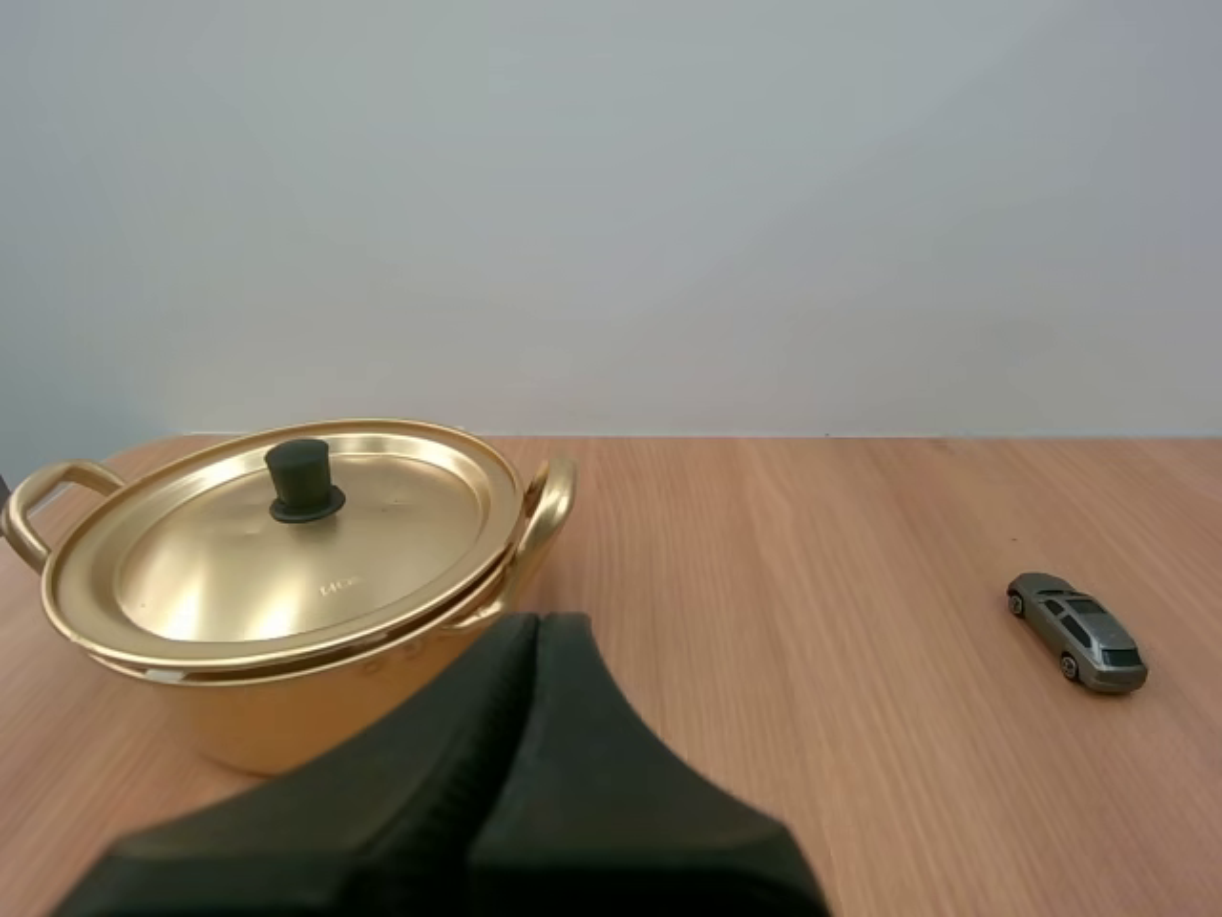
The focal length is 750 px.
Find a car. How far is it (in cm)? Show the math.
Location: (1096, 650)
Edge pixels: (1028, 573), (1128, 691)
Apparent size = √((1128 - 1028)² + (691 - 573)²) = 155 px
Real size ≈ 6.4 cm
Depth = focal length × real size / apparent size = 750 × 6.4 / 155 = 31.0 cm
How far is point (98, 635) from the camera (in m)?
0.222
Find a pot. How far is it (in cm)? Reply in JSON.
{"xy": [291, 577], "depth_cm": 25.0}
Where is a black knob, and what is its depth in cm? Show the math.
Location: (298, 463)
Edge pixels: (302, 439), (308, 521)
Apparent size = √((308 - 302)² + (521 - 439)²) = 82 px
Real size ≈ 3.1 cm
Depth = focal length × real size / apparent size = 750 × 3.1 / 82 = 28.4 cm
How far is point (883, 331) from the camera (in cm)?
47.0
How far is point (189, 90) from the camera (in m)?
0.405
